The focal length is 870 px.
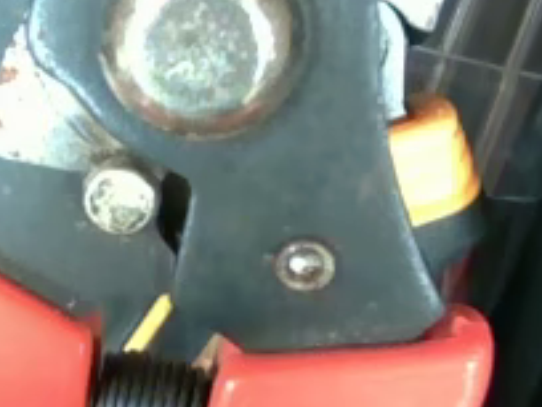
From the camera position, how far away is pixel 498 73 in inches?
5.35

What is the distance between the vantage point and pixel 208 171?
0.219ft

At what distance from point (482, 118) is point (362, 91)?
7.5cm

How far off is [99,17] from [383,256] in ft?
0.093

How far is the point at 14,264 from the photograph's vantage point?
68 millimetres

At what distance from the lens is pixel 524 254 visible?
152 millimetres

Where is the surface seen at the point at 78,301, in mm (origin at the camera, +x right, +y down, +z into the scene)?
(-16, 8, 69)

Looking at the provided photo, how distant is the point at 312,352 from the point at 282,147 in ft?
0.056

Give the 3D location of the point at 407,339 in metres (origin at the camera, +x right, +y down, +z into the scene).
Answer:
(0.011, 0.011, 0.071)

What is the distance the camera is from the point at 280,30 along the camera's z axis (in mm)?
65

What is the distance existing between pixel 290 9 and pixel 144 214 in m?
0.019

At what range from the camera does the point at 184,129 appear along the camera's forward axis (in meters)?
0.066

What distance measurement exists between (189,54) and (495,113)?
83 millimetres

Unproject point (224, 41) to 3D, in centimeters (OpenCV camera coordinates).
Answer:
(-0.4, -1.2, 6.4)

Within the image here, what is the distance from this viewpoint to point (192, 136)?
0.217 feet

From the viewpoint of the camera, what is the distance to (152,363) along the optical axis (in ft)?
0.239

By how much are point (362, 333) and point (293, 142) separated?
16mm

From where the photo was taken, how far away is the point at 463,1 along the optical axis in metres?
0.131
